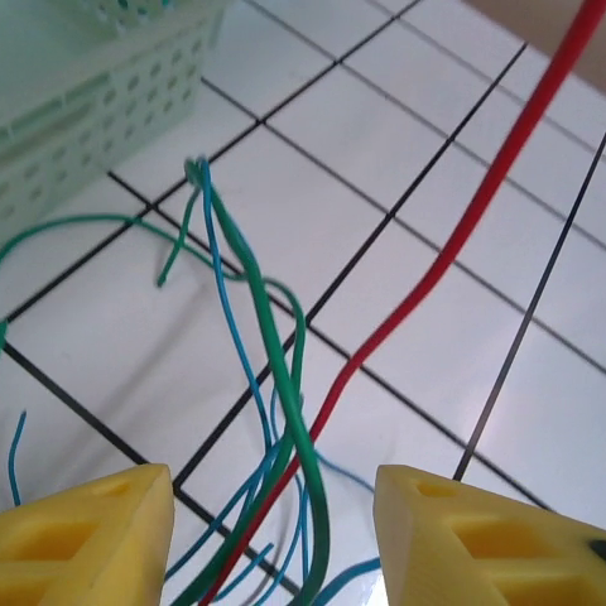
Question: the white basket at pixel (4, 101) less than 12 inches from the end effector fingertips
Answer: Yes

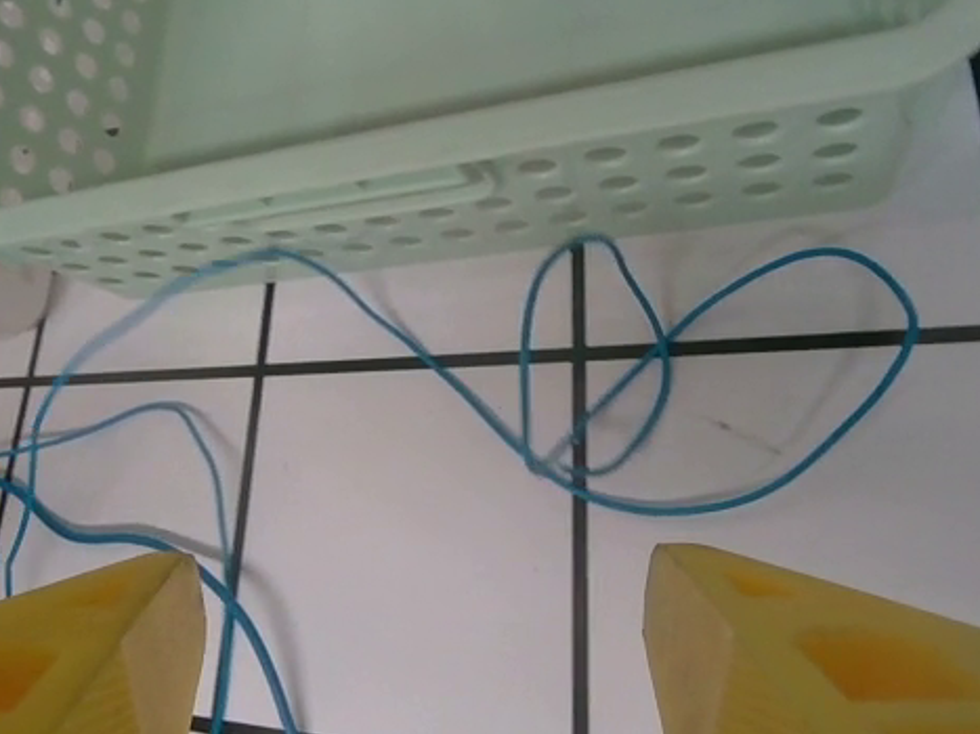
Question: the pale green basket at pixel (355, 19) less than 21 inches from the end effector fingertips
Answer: Yes

